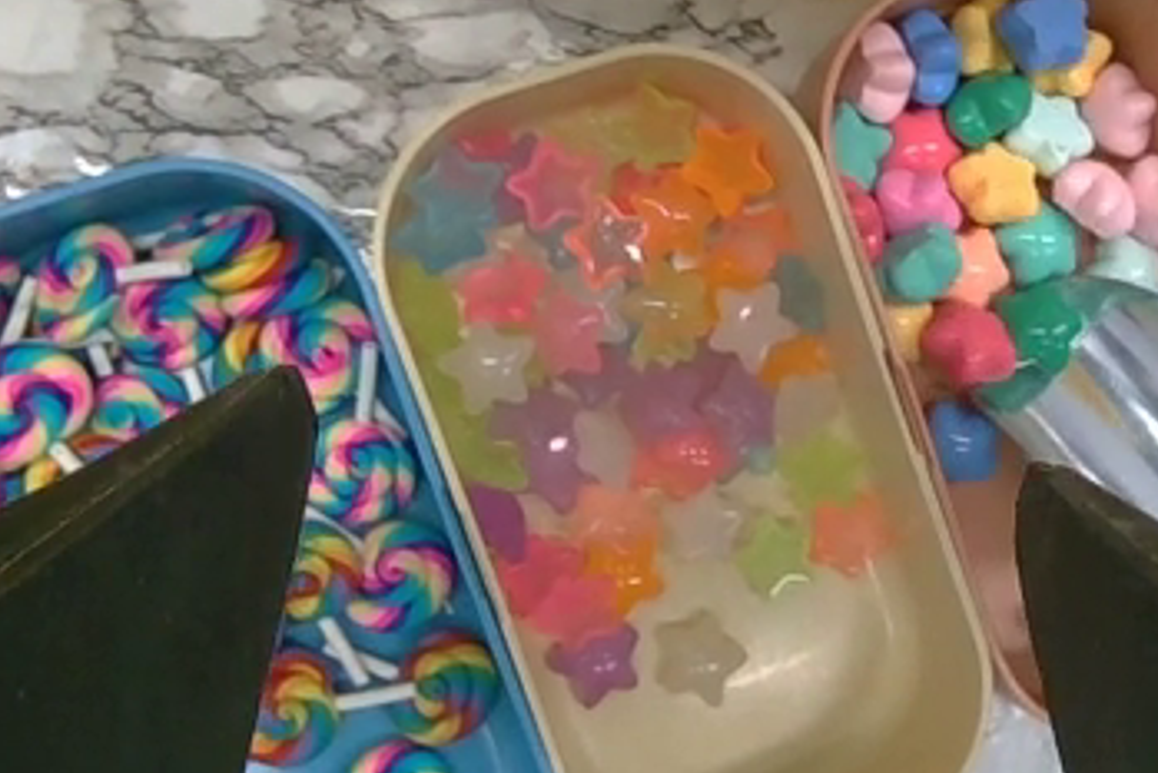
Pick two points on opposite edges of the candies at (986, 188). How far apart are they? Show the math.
Real span ≈ 2.2 cm
Endpoints: (958, 198), (1037, 172)
Span in the image = √((1037 − 958)² + (198 − 172)²) = 83 px
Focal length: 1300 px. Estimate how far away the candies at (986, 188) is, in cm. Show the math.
Distance = focal length × real span ÷ span in the image = 1300 × 2.2 ÷ 83 = 34.5 cm
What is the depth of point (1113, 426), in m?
0.294
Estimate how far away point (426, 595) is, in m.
0.300
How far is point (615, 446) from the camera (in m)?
0.308
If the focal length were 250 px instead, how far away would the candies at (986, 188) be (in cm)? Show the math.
Distance = focal length × real span ÷ span in the image = 250 × 2.2 ÷ 83 = 6.6 cm
